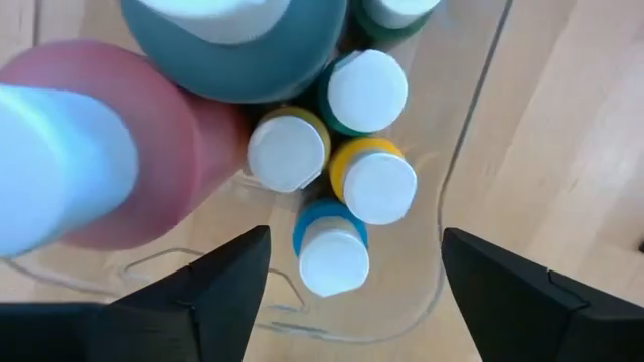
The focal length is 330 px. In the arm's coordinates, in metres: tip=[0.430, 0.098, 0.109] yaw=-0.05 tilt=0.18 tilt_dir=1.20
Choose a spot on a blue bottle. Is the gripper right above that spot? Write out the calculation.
Blue bottle: pixel (330, 249)
Where the gripper would land: (351, 231)
Error right in the image ≈ -0.008 m
Error up in the image ≈ -0.006 m
Image right, in the arm's axes = (cos(yaw), sin(yaw)) = (cos(-0.05), sin(-0.05)) = (0.999, -0.050)
Image up, in the arm's axes = (-sin(yaw), cos(yaw)) = (0.050, 0.999)
Move = error right * image right + error up * image up = -0.008 * (0.999, -0.050) + (-0.006) * (0.050, 0.999) = (-0.008, -0.006) m
Target = tip + move = (0.430, 0.098) + (-0.008, -0.006) = (0.422, 0.092) m
Length of the move = sqrt((-0.008)^2 + (-0.006)^2) = 0.010 m
Lined up (within 0.02 m)? 0.010 < 0.02, so yes
